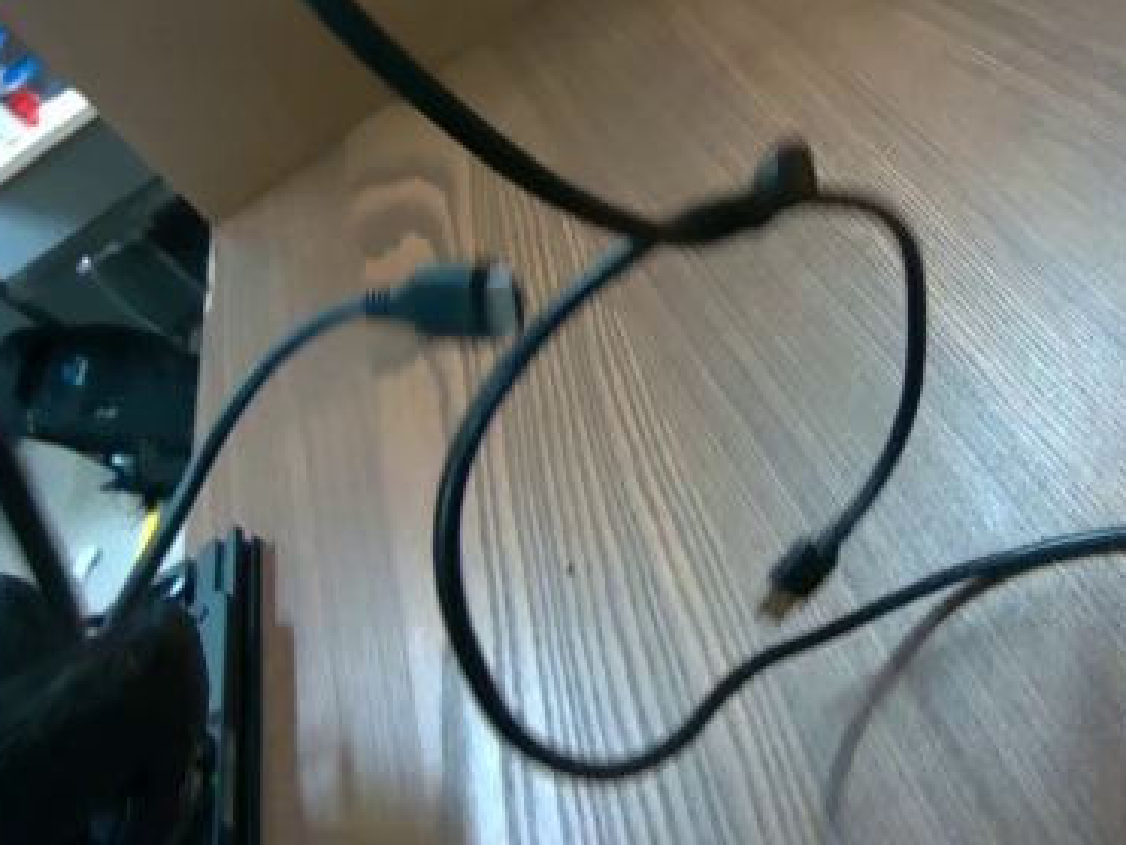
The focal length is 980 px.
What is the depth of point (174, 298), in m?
2.373
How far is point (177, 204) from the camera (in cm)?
229.3
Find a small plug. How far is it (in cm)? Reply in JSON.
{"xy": [803, 570], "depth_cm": 36.8}
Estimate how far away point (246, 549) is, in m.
0.518
